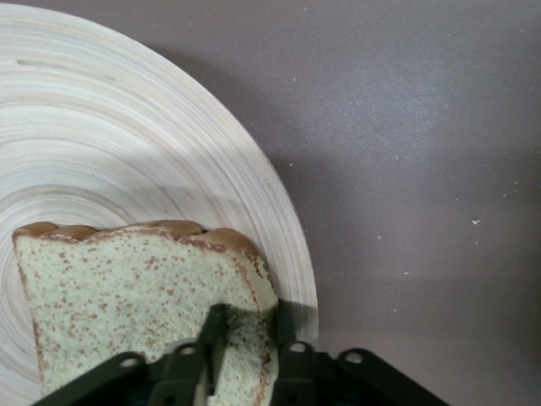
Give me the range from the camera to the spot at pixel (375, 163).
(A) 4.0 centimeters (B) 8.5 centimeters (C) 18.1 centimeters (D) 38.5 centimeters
(C)
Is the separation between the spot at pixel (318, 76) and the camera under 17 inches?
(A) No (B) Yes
(B)
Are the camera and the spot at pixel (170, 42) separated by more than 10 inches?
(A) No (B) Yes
(A)
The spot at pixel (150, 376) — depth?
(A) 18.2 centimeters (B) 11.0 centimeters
(B)
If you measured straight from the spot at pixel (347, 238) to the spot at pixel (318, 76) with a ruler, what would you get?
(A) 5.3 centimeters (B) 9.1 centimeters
(B)
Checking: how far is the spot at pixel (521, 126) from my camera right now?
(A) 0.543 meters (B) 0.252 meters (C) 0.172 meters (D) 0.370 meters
(C)
